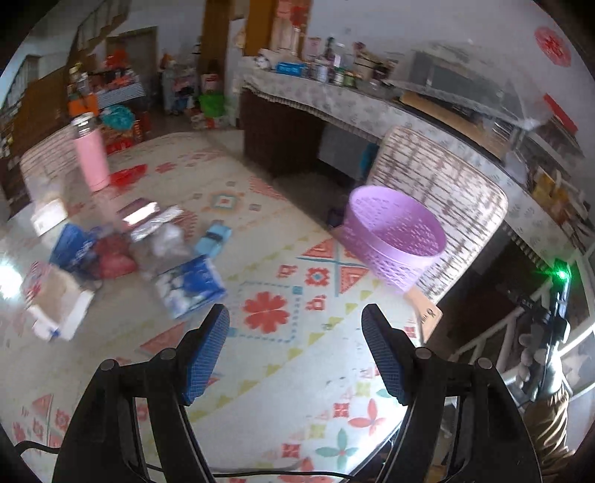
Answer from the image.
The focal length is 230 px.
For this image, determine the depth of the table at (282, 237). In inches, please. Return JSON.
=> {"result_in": 13.6}
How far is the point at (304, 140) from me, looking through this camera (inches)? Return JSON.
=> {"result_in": 66.2}
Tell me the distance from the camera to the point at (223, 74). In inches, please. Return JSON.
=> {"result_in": 98.5}
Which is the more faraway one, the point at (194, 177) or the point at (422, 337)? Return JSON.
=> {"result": "point at (194, 177)"}
